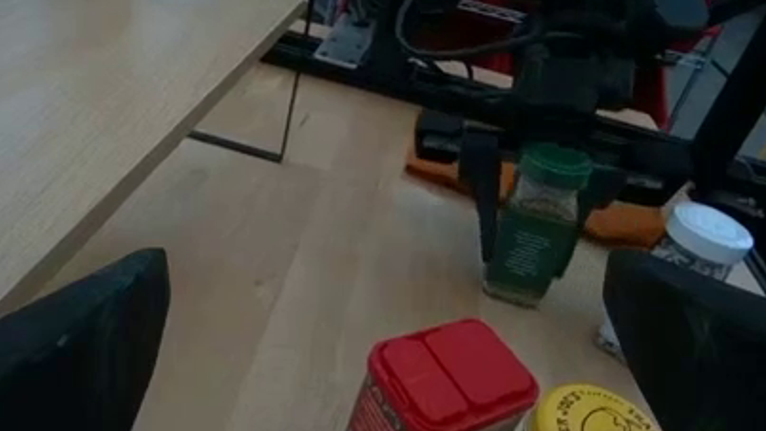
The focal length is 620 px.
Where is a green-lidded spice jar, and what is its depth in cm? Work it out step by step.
Location: (540, 213)
Edges: (518, 303), (561, 146)
Apparent span = √((561 - 518)² + (303 - 146)²) = 163 px
Real span ≈ 11.3 cm
Distance = focal length × real span / apparent span = 620 × 11.3 / 163 = 43.0 cm
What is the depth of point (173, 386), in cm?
31.6
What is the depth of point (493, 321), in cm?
40.9
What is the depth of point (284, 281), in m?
0.401
